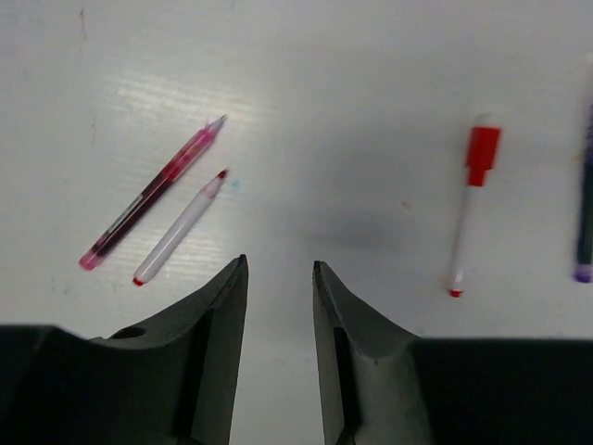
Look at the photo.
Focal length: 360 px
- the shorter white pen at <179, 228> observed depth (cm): 22.1
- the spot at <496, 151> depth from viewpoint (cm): 21.2
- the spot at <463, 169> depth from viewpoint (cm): 21.9
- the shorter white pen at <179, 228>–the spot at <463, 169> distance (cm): 17.7
